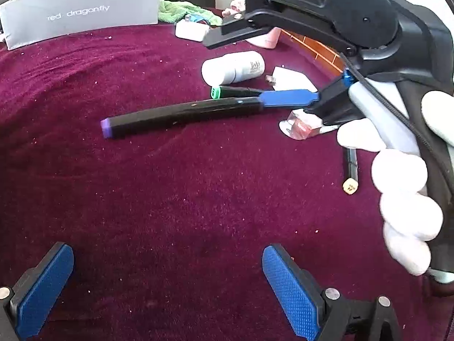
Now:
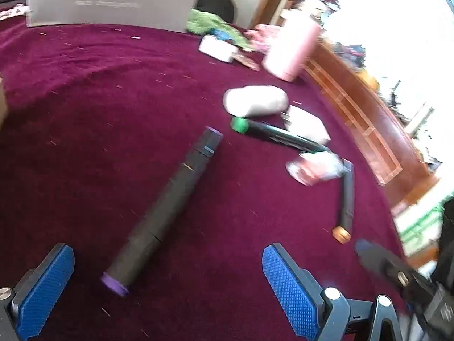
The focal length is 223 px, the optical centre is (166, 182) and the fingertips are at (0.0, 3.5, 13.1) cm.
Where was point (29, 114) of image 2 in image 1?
[15, 124]
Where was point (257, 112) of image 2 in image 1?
[236, 77]
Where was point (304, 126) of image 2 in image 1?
[289, 83]
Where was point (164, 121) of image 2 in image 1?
[140, 105]
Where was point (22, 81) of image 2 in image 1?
[6, 98]
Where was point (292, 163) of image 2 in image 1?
[283, 121]
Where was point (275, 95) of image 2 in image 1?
[251, 57]
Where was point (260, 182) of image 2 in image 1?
[249, 145]
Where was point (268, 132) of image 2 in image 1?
[249, 95]
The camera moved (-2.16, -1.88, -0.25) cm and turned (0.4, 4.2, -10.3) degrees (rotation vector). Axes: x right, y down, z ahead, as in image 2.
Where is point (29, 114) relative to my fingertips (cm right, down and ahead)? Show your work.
Same point in image 1: (15, 124)
Lens distortion: too large to triangulate
Depth ≈ 15.8 cm
Right of the camera ≈ -11.7 cm
Down from the camera ≈ -5.8 cm
Offset = (right, down, depth) - fingertips = (-11.7, -5.8, 15.8) - (0.0, 3.5, 13.1) = (-11.7, -9.3, 2.7) cm
Would closing now pinch that exact spot? no
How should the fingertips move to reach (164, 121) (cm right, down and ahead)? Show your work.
Same point in image 1: (140, 105)
Lens distortion: small
With the camera's turn undone = (140, 105) rotated by (-0.4, -4.2, 10.3) degrees = (138, 101)
Disparity in x = 138 - 164 = -26 px
Pixels from centre = 138 - 166 = -28 px
Depth = (focal length * move right - pixels from centre * move ahead) / disparity = (223 * (-2.16) - (-28) * (-0.25)) / (-26) = (-481.68 - 7) / (-26) = -488.68 / (-26) = 18.8 cm
Right of the camera ≈ -0.2 cm
Down from the camera ≈ -5.3 cm
Offset = (right, down, depth) - fingertips = (-0.2, -5.3, 18.8) - (0.0, 3.5, 13.1) = (-0.2, -8.8, 5.7) cm
Would closing now pinch that exact spot? no
